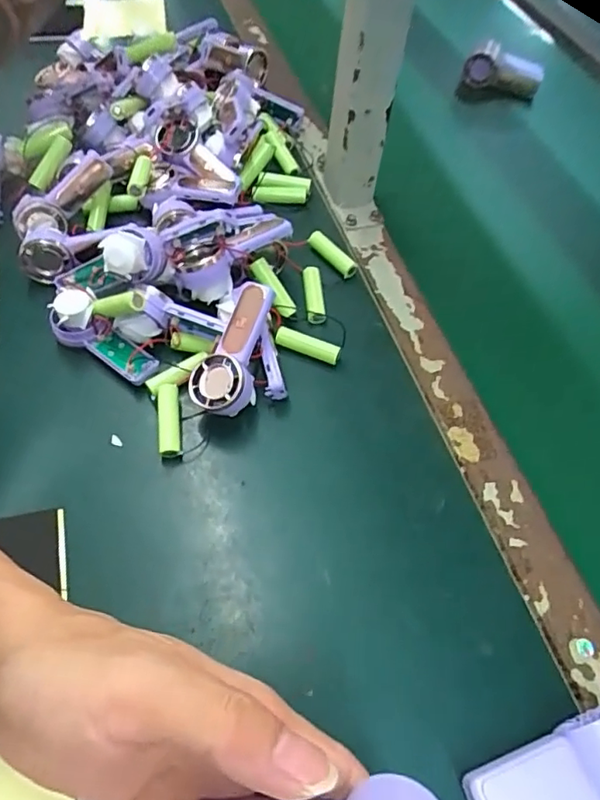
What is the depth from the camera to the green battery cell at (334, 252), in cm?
47.9
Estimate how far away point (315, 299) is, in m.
0.443
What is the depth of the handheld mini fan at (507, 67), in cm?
63.5
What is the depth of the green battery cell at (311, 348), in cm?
42.7
